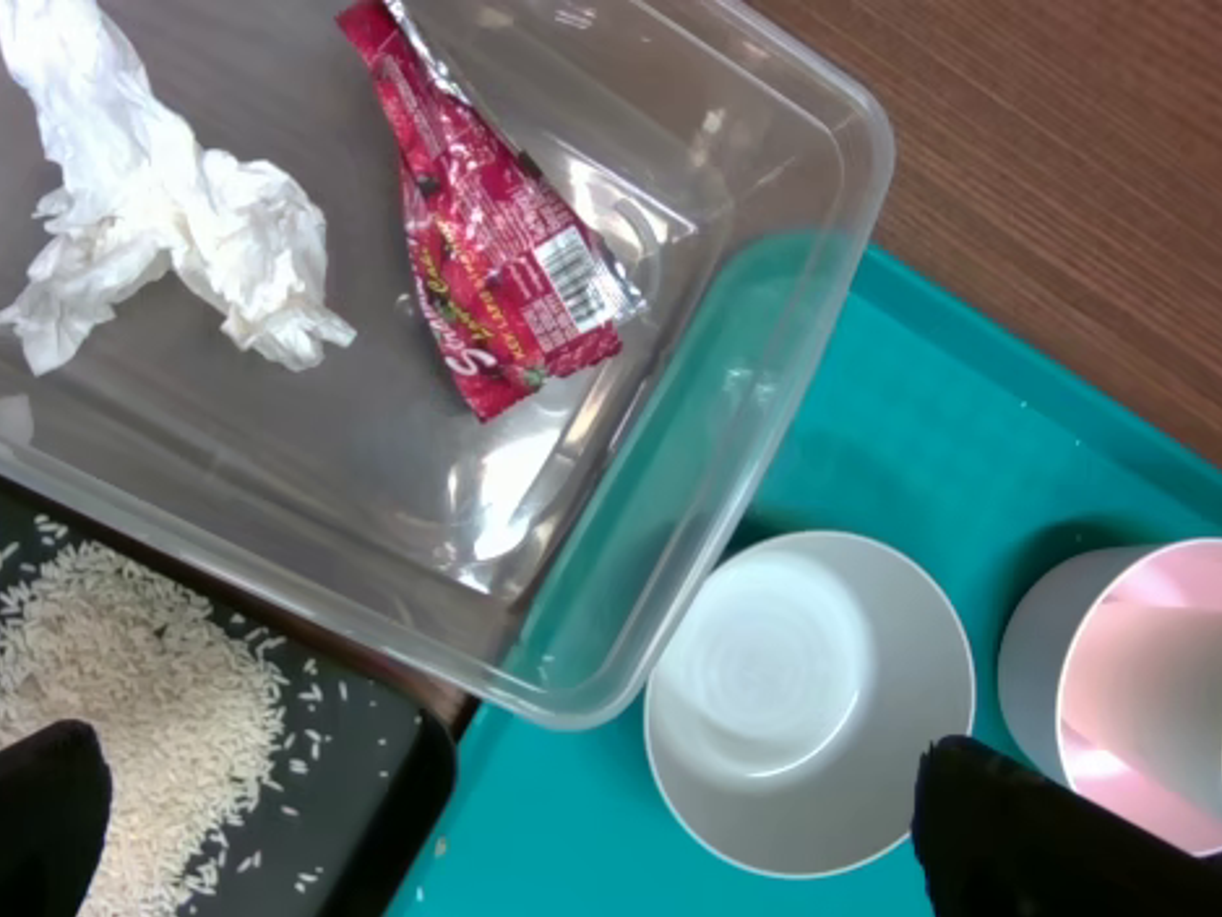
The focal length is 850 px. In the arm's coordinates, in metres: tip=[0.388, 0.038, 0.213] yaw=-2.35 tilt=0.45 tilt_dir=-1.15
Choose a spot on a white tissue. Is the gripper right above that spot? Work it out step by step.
White tissue: pixel (162, 207)
Going straight down, the gripper lands at: (409, 540)
Offset right in the picture ≈ -0.073 m
Offset up in the picture ≈ 0.102 m
Picture right, in the arm's axes = (cos(yaw), sin(yaw)) = (cos(-2.35), sin(-2.35)) = (-0.703, -0.711)
Picture up, in the arm's axes = (-sin(yaw), cos(yaw)) = (0.711, -0.703)
Move = offset right · picture right + offset up · picture up = -0.073 · (-0.703, -0.711) + 0.102 · (0.711, -0.703) = (0.124, -0.020) m
New position = tip + move = (0.388, 0.038) + (0.124, -0.020) = (0.512, 0.018) m
Length of the move = √(0.124² + (-0.020)²) = 0.126 m
Lined up (within 0.02 m)? 0.126 ≥ 0.02, so no
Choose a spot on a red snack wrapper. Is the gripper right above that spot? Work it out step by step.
Red snack wrapper: pixel (522, 285)
Going straight down, the gripper lands at: (409, 540)
Offset right in the picture ≈ 0.036 m
Offset up in the picture ≈ 0.089 m
Picture right, in the arm's axes = (cos(yaw), sin(yaw)) = (cos(-2.35), sin(-2.35)) = (-0.703, -0.711)
Picture up, in the arm's axes = (-sin(yaw), cos(yaw)) = (0.711, -0.703)
Move = offset right · picture right + offset up · picture up = 0.036 · (-0.703, -0.711) + 0.089 · (0.711, -0.703) = (0.038, -0.088) m
New position = tip + move = (0.388, 0.038) + (0.038, -0.088) = (0.426, -0.050) m
Length of the move = √(0.038² + (-0.088)²) = 0.096 m
Lined up (within 0.02 m)? 0.096 ≥ 0.02, so no
